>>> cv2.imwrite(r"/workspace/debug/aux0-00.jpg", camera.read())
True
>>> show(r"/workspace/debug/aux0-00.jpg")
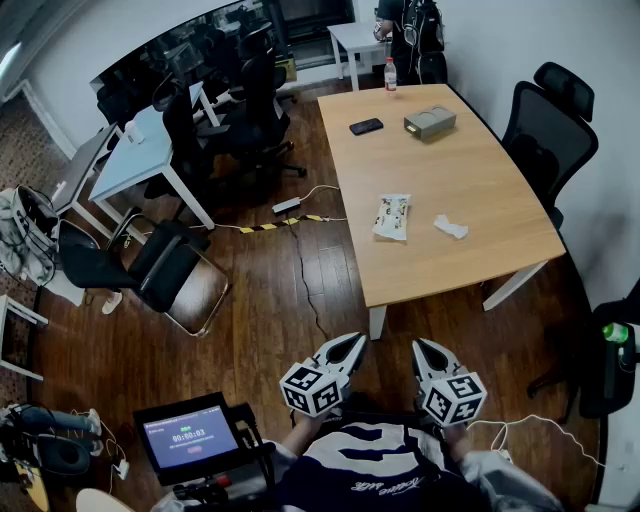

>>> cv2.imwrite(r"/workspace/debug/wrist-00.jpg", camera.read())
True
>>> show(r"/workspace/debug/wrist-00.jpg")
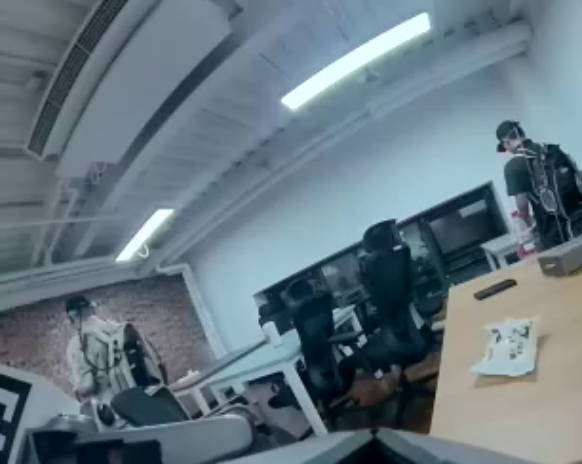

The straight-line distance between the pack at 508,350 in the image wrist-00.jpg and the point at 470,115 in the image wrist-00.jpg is 3.3 m.
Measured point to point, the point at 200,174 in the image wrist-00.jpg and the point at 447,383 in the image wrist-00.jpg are 3.8 m apart.
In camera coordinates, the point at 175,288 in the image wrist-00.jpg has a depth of 4.8 m.
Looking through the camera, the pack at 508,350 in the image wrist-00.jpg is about 0.4 m away.
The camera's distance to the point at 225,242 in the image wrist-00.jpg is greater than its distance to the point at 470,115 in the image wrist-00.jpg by 1.8 m.
